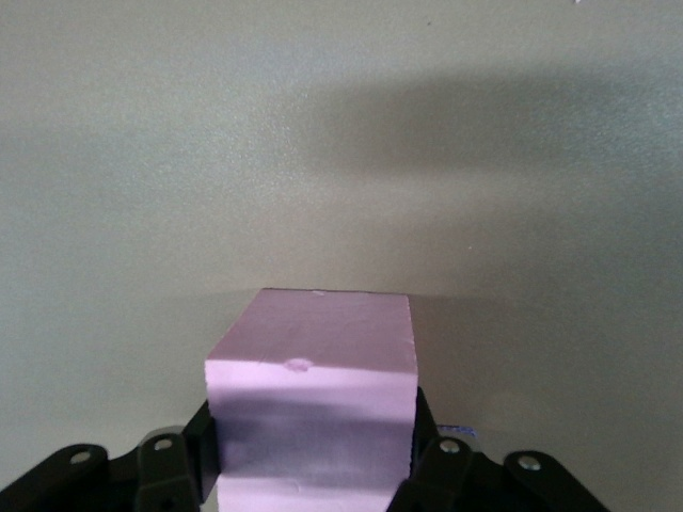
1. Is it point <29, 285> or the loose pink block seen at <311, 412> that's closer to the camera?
The loose pink block seen at <311, 412>
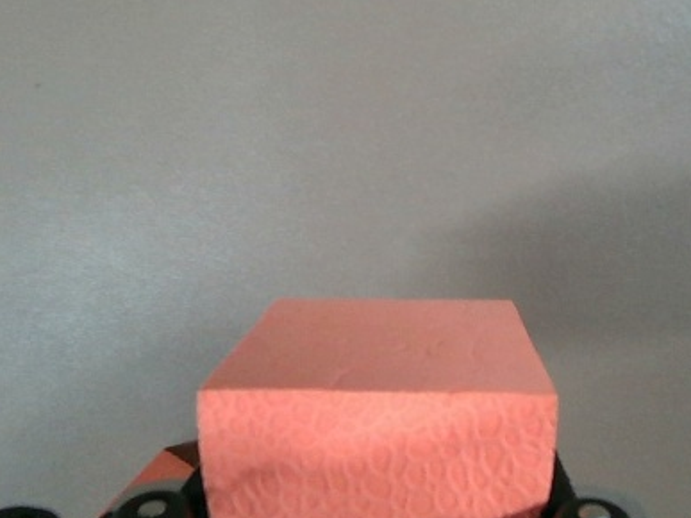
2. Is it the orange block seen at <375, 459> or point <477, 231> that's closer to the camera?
The orange block seen at <375, 459>
